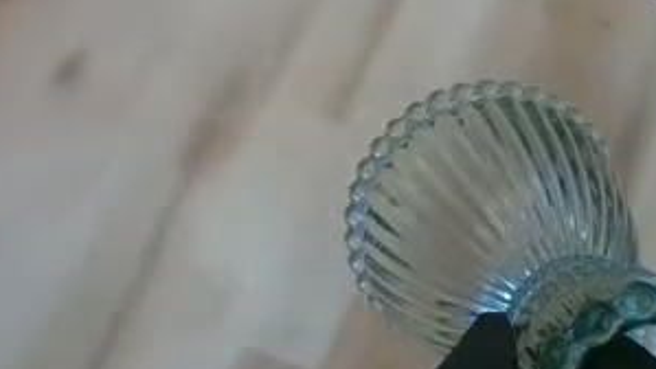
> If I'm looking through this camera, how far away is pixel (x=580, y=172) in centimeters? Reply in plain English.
The image puts pixel (x=580, y=172) at a depth of 13.7 centimetres.
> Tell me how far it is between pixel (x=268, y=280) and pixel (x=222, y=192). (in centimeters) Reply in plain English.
distance from pixel (x=268, y=280) to pixel (x=222, y=192) is roughly 5.0 centimetres
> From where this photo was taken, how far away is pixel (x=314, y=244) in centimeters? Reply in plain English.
The camera sees pixel (x=314, y=244) at a depth of 39.0 centimetres.
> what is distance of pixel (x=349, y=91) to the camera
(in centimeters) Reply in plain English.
Looking through the camera, pixel (x=349, y=91) is about 41.1 centimetres away.
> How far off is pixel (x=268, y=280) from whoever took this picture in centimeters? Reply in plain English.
The distance from the camera to pixel (x=268, y=280) is 37.9 centimetres.
